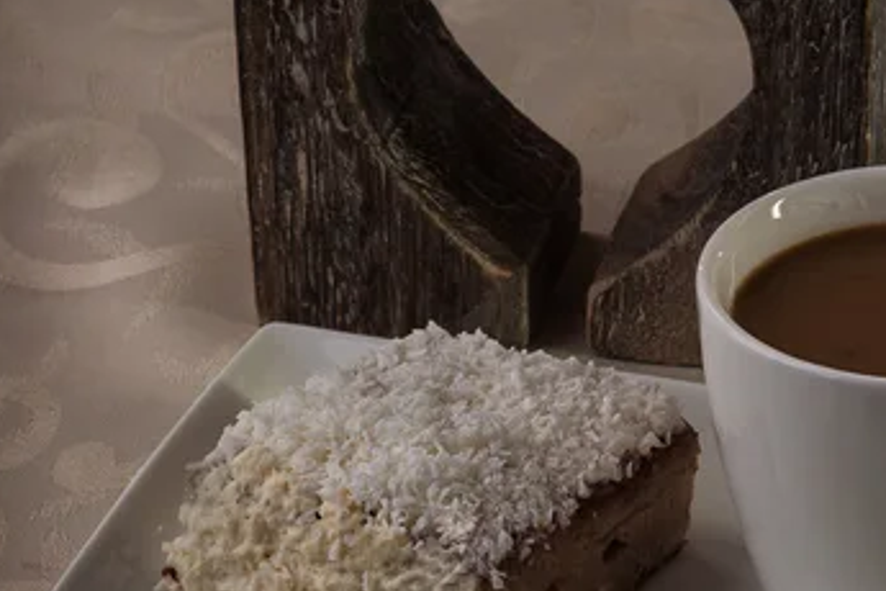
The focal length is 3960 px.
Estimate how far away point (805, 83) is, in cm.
74.5
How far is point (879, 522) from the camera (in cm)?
62.3
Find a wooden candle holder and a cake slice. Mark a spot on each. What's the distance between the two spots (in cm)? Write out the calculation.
Wooden candle holder: pixel (358, 6), depth ~ 75.0 cm
Cake slice: pixel (432, 512), depth ~ 64.3 cm
Gap in the image plane ~ 9.1 cm
Depth gap = 75.0 - 64.3 = 10.7 cm
Straight-line distance = sqrt(gap in the image plane**2 + depth gap**2) = sqrt(9.1**2 + 10.7**2) = 14.0 cm
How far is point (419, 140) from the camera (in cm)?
78.1
